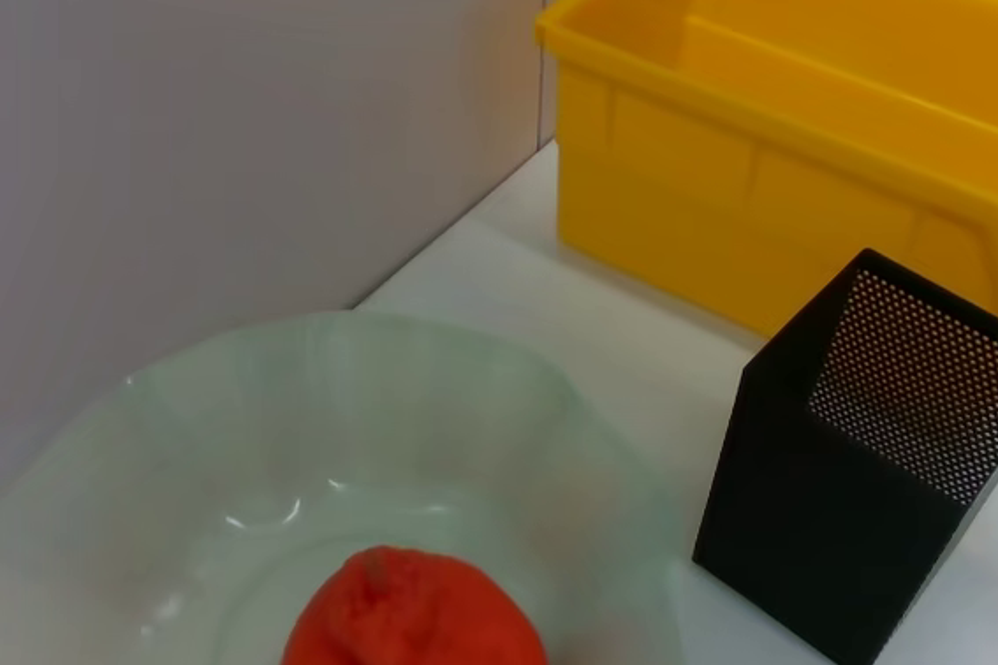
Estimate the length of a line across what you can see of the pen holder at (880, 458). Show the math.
Actual size ≈ 12.7 cm
Edge pixels: (753, 602), (957, 296)
Size in the image = √((957 - 753)² + (602 - 296)²) = 368 px
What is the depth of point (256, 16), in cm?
34.6
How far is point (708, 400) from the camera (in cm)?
44.8
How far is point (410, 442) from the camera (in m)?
0.403
